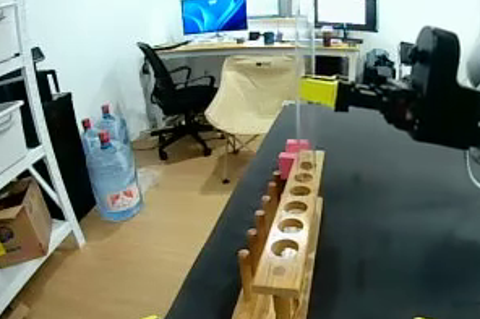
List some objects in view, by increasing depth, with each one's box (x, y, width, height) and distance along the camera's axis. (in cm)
- large water bottle: [86, 130, 57, 92]; 160.5 cm
- beige chair: [204, 55, 98, 128]; 202.7 cm
- black office chair: [136, 42, 81, 118]; 214.7 cm

